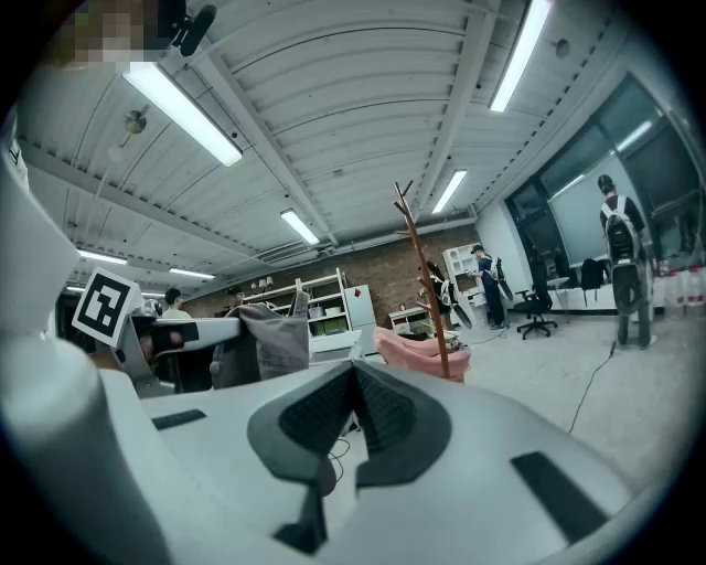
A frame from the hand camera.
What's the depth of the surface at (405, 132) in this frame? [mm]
1480

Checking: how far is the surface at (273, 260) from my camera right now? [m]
3.655

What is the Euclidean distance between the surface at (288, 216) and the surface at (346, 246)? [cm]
189.8

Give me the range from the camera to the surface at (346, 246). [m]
3.853

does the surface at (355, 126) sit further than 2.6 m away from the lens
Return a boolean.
False

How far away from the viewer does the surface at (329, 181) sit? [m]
2.088

